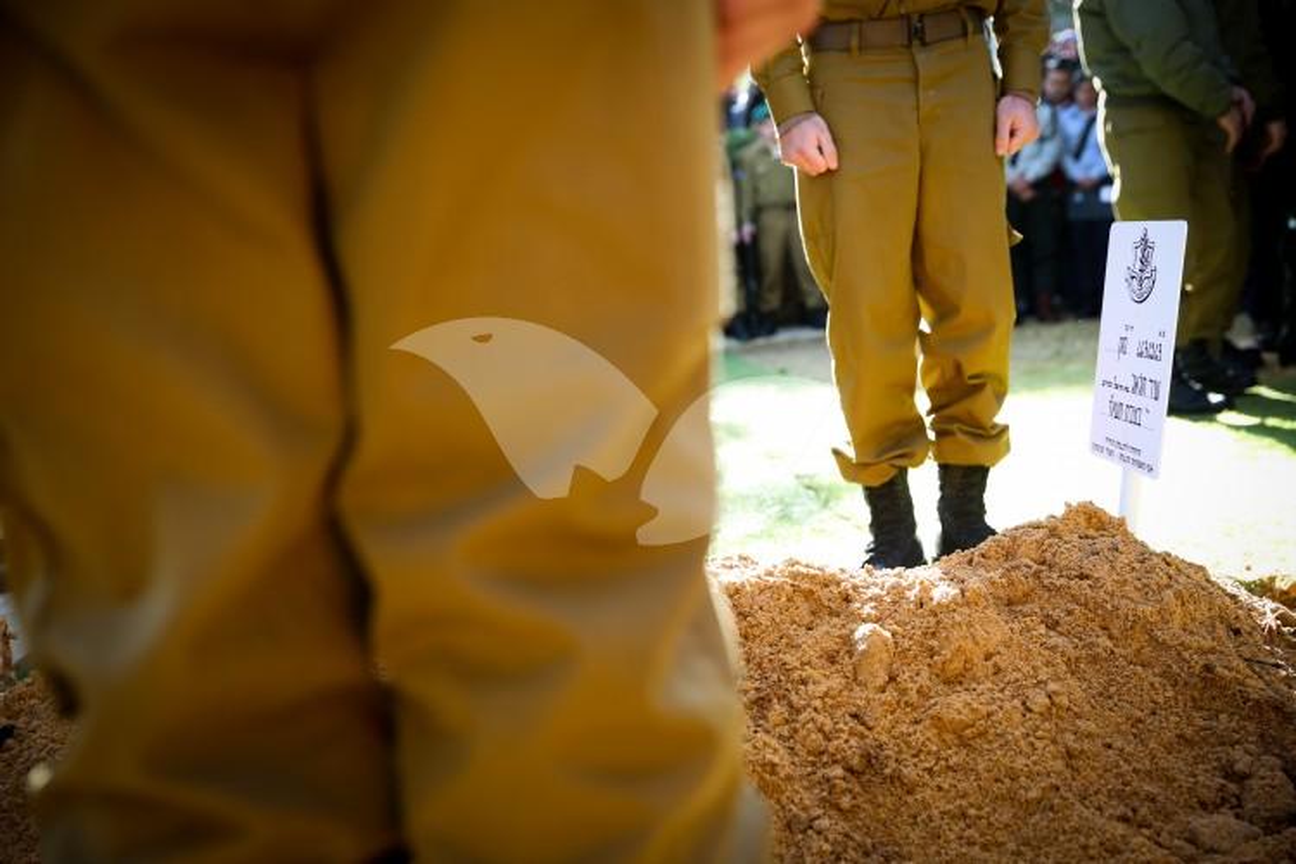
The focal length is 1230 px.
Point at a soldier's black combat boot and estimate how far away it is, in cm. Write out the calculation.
Pixel: (892, 526)
Endpoints: (894, 565), (895, 472)
Size in pixels = √((895 − 894)² + (565 − 472)²) = 93 px
True size ≈ 20.2 cm
Depth = focal length × true size / size in pixels = 1230 × 20.2 / 93 = 267.2 cm
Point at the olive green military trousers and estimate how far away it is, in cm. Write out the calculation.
Pixel: (911, 254)
Endpoints: (901, 50), (921, 462)
Size in pixels = √((921 − 901)² + (462 − 50)²) = 412 px
True size ≈ 84.4 cm
Depth = focal length × true size / size in pixels = 1230 × 84.4 / 412 = 252.0 cm
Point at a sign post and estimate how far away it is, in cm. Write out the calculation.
Pixel: (1137, 353)
Endpoints: (1130, 529), (1148, 222)
Size in pixels = √((1148 − 1130)² + (529 − 222)²) = 308 px
True size ≈ 59.6 cm
Depth = focal length × true size / size in pixels = 1230 × 59.6 / 308 = 238.0 cm
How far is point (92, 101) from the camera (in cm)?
114.1
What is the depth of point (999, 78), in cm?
259.9
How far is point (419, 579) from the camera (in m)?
1.187
